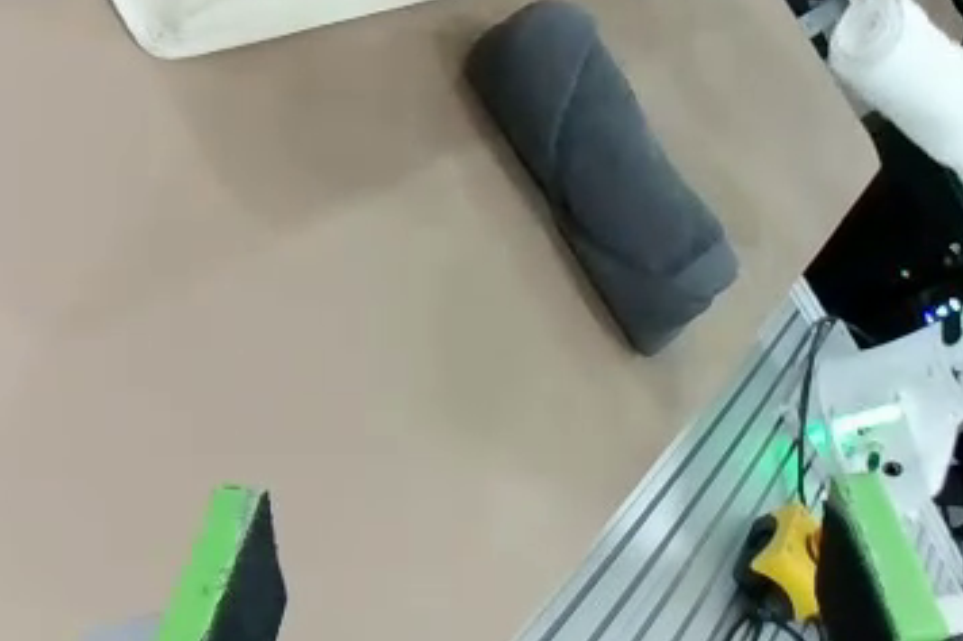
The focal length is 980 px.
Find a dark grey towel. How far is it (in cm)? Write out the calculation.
Position in the image: (650, 244)
Opposite edges: (509, 18), (695, 316)
Size in the image = √((695 - 509)² + (316 - 18)²) = 351 px
Actual size ≈ 20.8 cm
Distance = focal length × actual size / size in the image = 980 × 20.8 / 351 = 58.1 cm
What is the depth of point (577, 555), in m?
0.488
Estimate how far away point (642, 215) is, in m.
0.564
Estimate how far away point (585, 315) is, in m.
0.581
